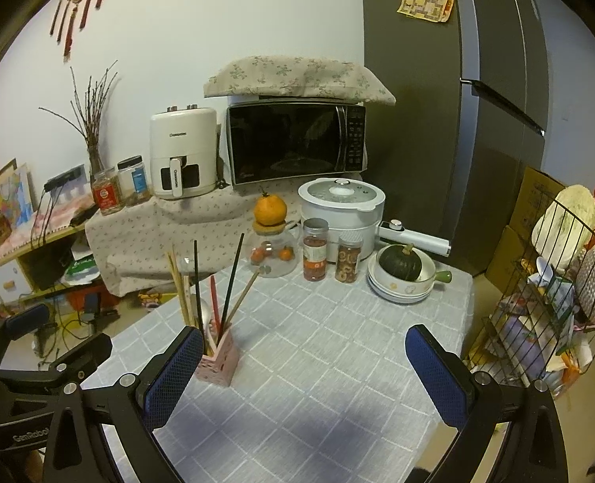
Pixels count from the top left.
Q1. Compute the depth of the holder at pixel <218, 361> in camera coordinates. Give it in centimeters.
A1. ~31.2 centimeters.

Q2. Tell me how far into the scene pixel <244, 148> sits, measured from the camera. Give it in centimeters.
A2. ~66.0 centimeters.

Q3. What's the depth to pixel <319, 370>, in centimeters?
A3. ~38.5 centimeters.

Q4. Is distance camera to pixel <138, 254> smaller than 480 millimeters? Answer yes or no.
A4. No.

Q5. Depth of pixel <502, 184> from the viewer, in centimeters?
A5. ~66.6 centimeters.

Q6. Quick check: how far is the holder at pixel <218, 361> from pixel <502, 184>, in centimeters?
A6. ~104.4 centimeters.

